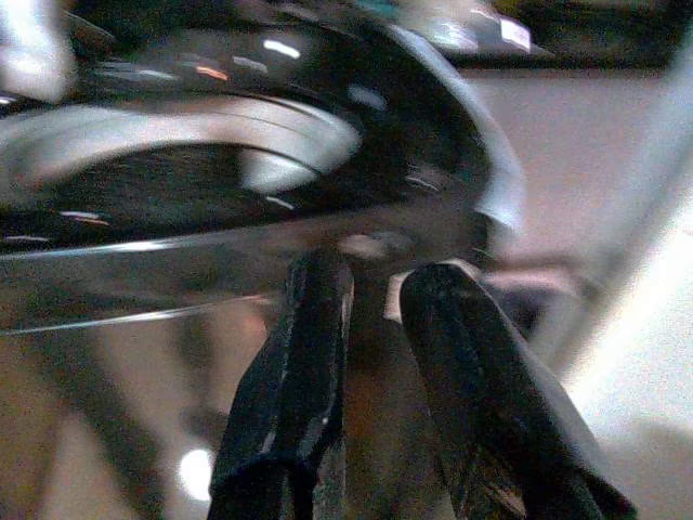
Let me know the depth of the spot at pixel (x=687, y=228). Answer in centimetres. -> 27.3
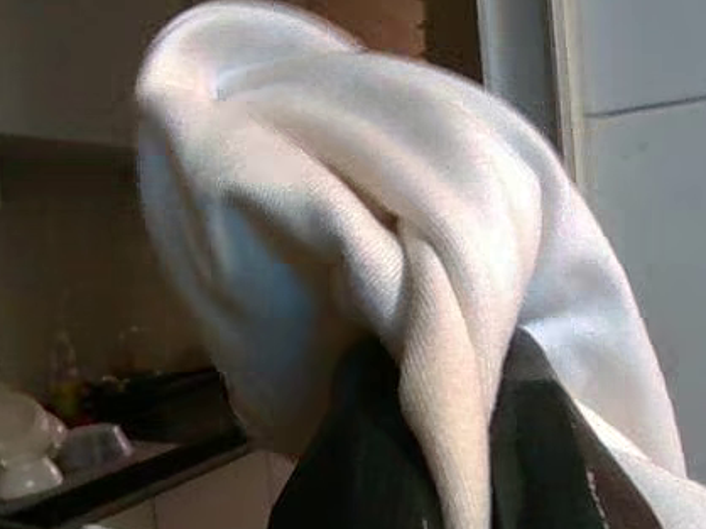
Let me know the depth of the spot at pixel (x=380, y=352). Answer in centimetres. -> 7.4
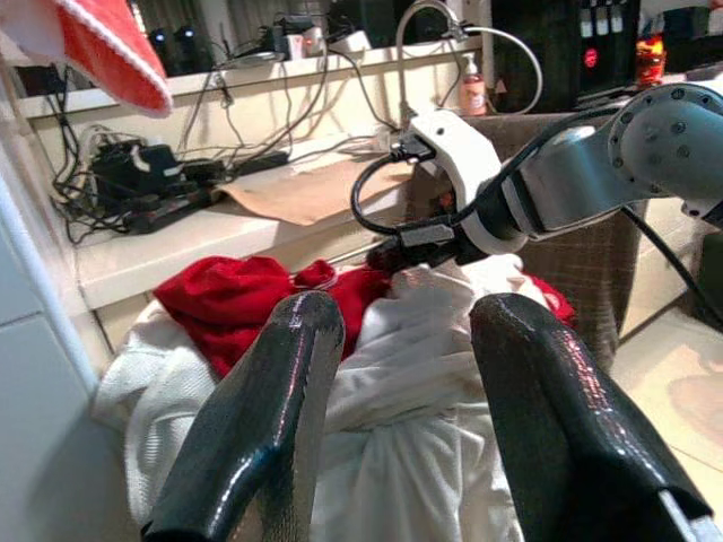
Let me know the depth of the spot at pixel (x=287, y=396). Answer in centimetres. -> 6.4
